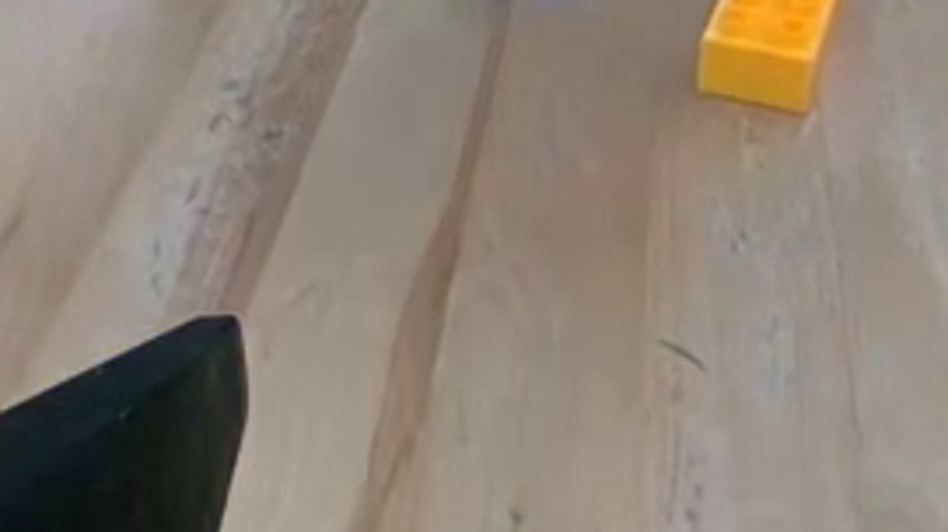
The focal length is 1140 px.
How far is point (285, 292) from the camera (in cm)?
27.6
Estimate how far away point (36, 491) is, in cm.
7.2
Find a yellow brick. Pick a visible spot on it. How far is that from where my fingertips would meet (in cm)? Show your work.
Where the fingertips would meet: at (651, 360), depth ≈ 10.9 cm
Yellow brick: at (774, 12), depth ≈ 32.4 cm
Ahead = object depth − fingertip depth = 32.4 − 10.9 = 21.5 cm
Right of the fingertips ≈ 5.6 cm
Down from the fingertips ≈ -6.2 cm
Straight-line distance = √(ahead² + right² + down²) = √(21.5² + 5.6² + (-6.2)²) = 23.1 cm
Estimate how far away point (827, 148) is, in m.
0.309
